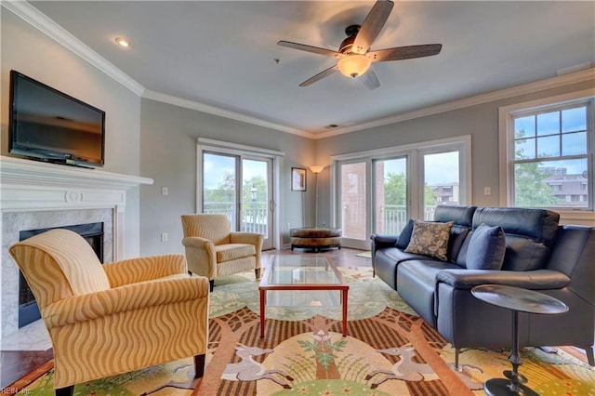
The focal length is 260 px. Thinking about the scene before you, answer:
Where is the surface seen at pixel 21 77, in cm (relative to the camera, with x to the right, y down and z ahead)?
(-209, -91, 197)

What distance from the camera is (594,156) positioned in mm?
3100

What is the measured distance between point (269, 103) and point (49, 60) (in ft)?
8.27

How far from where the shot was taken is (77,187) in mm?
2494

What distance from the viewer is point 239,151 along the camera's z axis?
4.70 meters

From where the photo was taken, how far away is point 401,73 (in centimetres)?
311

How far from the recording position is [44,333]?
80.7 inches

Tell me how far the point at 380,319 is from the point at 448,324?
2.32ft

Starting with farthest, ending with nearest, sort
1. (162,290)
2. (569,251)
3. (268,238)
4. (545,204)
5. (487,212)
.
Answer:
(268,238) > (545,204) > (487,212) > (569,251) > (162,290)

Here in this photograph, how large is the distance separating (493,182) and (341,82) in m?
2.61

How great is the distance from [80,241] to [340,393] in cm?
178

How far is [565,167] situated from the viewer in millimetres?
3314

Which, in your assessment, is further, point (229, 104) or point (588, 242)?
point (229, 104)

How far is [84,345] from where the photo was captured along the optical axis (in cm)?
128

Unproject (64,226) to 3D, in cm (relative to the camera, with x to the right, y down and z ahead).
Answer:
(-220, 27, 245)

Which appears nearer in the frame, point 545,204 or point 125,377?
point 125,377

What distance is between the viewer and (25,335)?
2020mm

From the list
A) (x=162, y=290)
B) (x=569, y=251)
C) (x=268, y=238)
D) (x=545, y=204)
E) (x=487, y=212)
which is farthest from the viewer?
(x=268, y=238)

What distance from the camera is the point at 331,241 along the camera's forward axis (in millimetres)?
5020

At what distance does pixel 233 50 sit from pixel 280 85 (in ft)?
3.04

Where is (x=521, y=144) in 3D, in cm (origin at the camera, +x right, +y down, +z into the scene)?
(313, -75, 363)

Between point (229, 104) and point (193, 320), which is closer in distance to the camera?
point (193, 320)

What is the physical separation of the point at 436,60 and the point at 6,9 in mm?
3826
